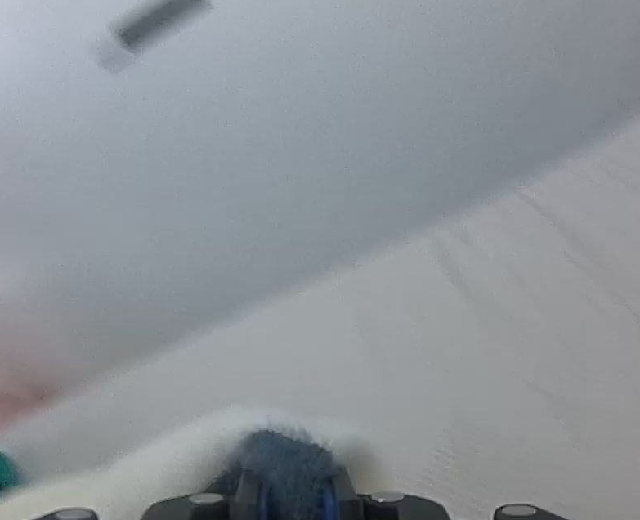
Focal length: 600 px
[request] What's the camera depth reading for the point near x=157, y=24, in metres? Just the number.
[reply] 1.51
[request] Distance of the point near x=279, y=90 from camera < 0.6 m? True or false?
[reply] false
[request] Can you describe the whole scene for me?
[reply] The view is blurry and mostly filled by two pale areas, a smooth grey one above and a whiter, creased one below, meeting along a slanting line. Something fuzzy sits between the dark gripper parts at the bottom. There are also a few blurred patches of colour at the left edge and a dark shape near the top.
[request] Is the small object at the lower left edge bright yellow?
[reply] No, the small object at the lower left edge is teal green.
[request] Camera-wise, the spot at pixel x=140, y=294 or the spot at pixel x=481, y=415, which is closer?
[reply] spot at pixel x=481, y=415
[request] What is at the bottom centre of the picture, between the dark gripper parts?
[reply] It is a fuzzy, dark blue-grey object, though it isn't clear exactly what it is.
